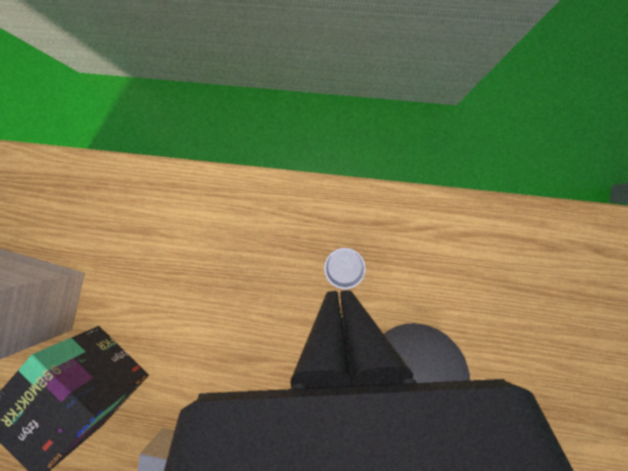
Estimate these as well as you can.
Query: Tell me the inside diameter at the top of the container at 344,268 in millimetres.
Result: Approx. 28 millimeters
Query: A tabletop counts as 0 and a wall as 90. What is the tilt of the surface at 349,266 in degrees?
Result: Approx. 0°
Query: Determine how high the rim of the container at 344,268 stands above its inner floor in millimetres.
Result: Approx. 13 millimeters
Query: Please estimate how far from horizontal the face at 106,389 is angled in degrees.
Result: Approx. 90°
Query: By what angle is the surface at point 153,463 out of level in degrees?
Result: Approx. 1°
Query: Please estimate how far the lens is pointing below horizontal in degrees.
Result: Approx. 85°
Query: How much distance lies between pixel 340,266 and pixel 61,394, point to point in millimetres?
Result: Approx. 207 millimeters
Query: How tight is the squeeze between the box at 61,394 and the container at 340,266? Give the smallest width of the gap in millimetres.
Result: Approx. 171 millimeters
